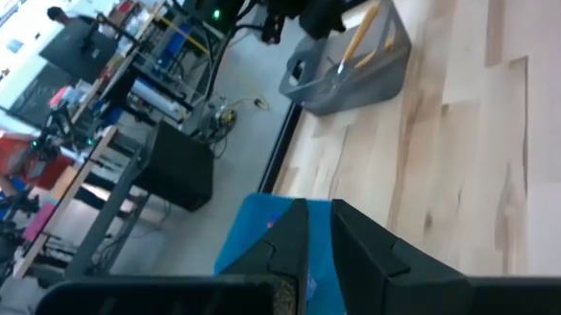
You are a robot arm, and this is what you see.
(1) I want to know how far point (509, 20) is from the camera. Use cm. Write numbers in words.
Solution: thirty-seven centimetres
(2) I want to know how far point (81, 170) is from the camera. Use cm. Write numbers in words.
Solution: two hundred forty-five centimetres
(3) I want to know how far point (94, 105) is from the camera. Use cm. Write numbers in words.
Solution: three hundred thirteen centimetres
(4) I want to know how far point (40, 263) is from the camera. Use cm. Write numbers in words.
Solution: two hundred forty-eight centimetres
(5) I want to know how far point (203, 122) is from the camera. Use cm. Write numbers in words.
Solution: three hundred forty-three centimetres
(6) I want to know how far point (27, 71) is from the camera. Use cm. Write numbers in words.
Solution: three hundred eighty-nine centimetres
